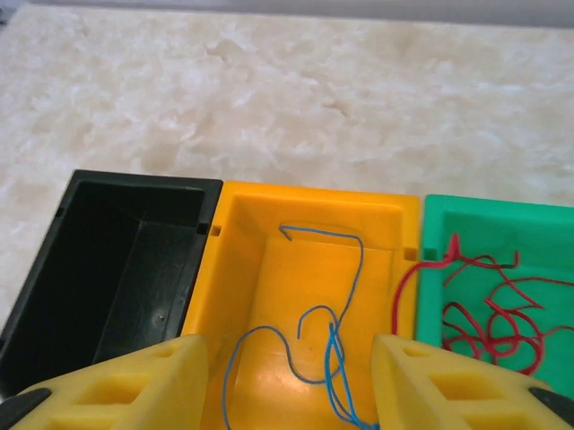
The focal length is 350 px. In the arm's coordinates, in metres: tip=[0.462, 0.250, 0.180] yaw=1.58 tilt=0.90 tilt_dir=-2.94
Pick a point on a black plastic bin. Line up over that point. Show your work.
Black plastic bin: at (108, 287)
Going straight down, the gripper lands at: (341, 368)
Offset right in the image: about -0.184 m
Offset up in the image: about 0.062 m
Image right, in the arm's axes = (cos(yaw), sin(yaw)) = (cos(1.58), sin(1.58)) = (-0.009, 1.000)
Image up, in the arm's axes = (-sin(yaw), cos(yaw)) = (-1.000, -0.009)
Move = offset right * image right + offset up * image up = -0.184 * (-0.009, 1.000) + 0.062 * (-1.000, -0.009) = (-0.060, -0.185) m
Target = tip + move = (0.462, 0.250) + (-0.060, -0.185) = (0.402, 0.065) m
Distance to move = sqrt((-0.060)^2 + (-0.185)^2) = 0.194 m
Lined up before moving (within 0.02 m)? 0.194 >= 0.02, so no
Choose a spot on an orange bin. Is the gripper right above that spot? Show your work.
Orange bin: at (260, 278)
Going straight down, the gripper lands at: (341, 368)
Offset right in the image: about -0.058 m
Offset up in the image: about 0.065 m
Image right, in the arm's axes = (cos(yaw), sin(yaw)) = (cos(1.58), sin(1.58)) = (-0.009, 1.000)
Image up, in the arm's axes = (-sin(yaw), cos(yaw)) = (-1.000, -0.009)
Move = offset right * image right + offset up * image up = -0.058 * (-0.009, 1.000) + 0.065 * (-1.000, -0.009) = (-0.064, -0.059) m
Target = tip + move = (0.462, 0.250) + (-0.064, -0.059) = (0.398, 0.191) m
Distance to move = sqrt((-0.064)^2 + (-0.059)^2) = 0.087 m
Lined up (within 0.02 m)? 0.087 >= 0.02, so no
